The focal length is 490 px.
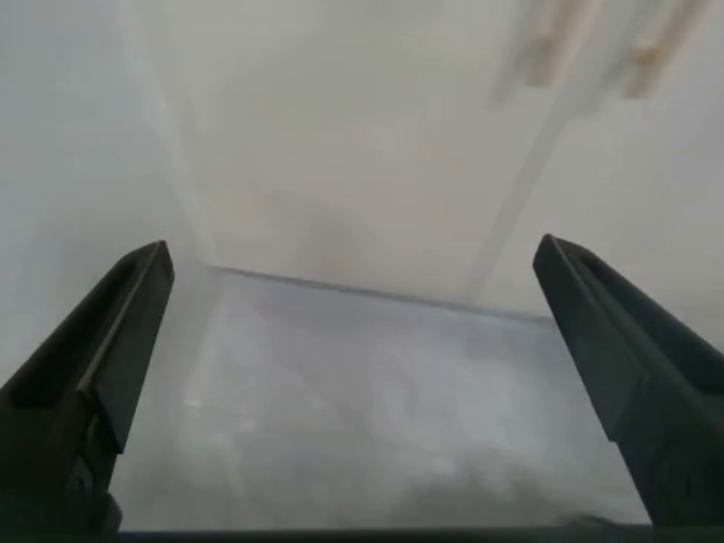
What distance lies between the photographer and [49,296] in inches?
16.65

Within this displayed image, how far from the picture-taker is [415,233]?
25.97 inches

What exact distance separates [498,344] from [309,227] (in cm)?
45.5

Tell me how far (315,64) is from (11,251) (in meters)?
0.316

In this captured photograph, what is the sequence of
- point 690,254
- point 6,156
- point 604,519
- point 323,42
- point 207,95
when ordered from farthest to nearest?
point 604,519
point 690,254
point 207,95
point 323,42
point 6,156

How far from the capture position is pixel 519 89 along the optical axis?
18.03 inches

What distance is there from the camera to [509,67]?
17.29 inches

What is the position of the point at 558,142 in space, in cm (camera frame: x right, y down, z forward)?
(19.6, -13.0, 50.4)

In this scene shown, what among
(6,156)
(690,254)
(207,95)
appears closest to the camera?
(6,156)

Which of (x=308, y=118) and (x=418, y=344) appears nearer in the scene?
(x=308, y=118)

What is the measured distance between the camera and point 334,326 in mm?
915

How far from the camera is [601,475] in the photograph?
82.0cm

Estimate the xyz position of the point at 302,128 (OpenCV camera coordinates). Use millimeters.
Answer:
(-67, -157, 530)

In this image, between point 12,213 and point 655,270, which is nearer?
point 12,213

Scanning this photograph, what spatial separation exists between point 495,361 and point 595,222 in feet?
1.264

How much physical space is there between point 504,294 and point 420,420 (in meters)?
0.265

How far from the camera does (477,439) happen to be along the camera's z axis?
83.7cm

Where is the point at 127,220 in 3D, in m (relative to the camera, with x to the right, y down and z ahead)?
(-0.271, -0.058, 0.534)

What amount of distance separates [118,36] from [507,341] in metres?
0.784

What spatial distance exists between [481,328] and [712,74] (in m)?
0.583

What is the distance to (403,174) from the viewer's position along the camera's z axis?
56.8 centimetres

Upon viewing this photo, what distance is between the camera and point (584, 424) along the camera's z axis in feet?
2.841

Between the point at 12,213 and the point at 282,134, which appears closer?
the point at 12,213
